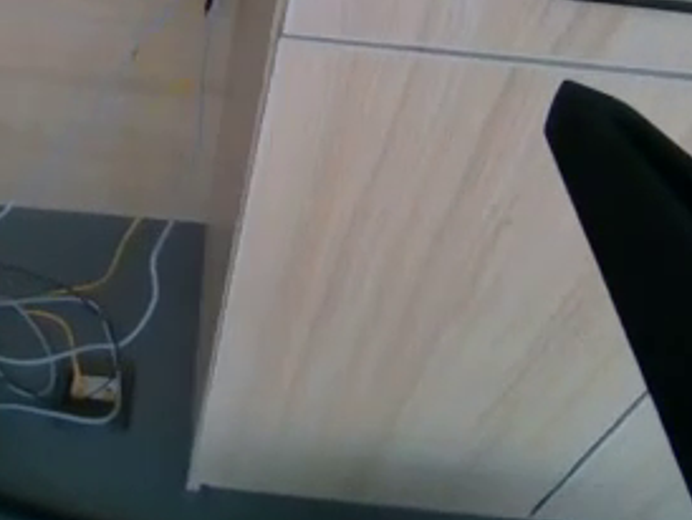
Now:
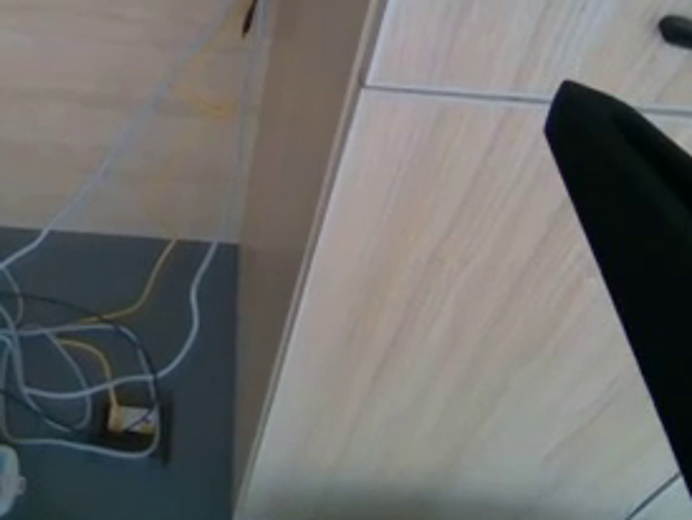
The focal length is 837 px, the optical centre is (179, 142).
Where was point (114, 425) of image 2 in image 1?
[77, 392]
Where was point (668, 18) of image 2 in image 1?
out of view
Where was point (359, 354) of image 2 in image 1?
[296, 307]
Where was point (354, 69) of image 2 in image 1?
[275, 22]
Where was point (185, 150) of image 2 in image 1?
[151, 127]
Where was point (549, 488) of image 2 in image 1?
[486, 449]
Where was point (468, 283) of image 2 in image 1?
[394, 235]
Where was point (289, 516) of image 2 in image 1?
[239, 476]
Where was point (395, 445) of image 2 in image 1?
[336, 402]
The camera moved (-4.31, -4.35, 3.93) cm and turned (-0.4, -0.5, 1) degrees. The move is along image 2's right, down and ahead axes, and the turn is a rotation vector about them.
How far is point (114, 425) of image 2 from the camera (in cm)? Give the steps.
Match in image 1: (77, 392)
Lens distortion: small
With the camera's turn undone = (77, 392) rotated by (0.4, 0.5, -1) degrees = (89, 387)
Parallax in y = 387 − 425 = -38 px
Pixels from centre = 387 − 142 = 245 px
Depth = (focal length × move down − pixels from centre × move ahead) / parallax = (837 × (-4.35) − 245 × 3.93) / (-38) = (-3640.95 − 962.85) / (-38) = -4603.8 / (-38) = 121.2 cm
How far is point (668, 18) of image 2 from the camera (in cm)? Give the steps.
Match in image 1: out of view, so can't triangulate
Estimated depth ≈ 48.2 cm
